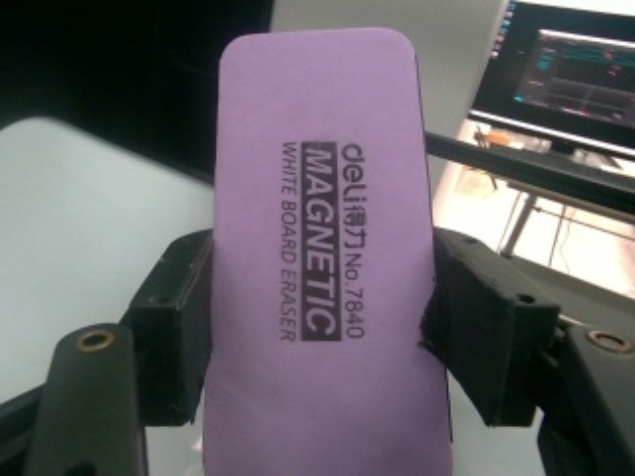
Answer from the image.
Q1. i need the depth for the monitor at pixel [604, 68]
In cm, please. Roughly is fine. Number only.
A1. 128

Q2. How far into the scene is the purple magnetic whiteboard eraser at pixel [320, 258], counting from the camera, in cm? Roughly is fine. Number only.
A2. 9

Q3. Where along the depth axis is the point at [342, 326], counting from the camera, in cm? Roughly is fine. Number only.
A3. 9

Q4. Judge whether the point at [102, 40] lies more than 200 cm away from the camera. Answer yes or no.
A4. No

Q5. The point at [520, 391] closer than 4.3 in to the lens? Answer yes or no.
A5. Yes

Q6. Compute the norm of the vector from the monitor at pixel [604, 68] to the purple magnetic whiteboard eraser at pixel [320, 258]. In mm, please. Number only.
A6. 1512

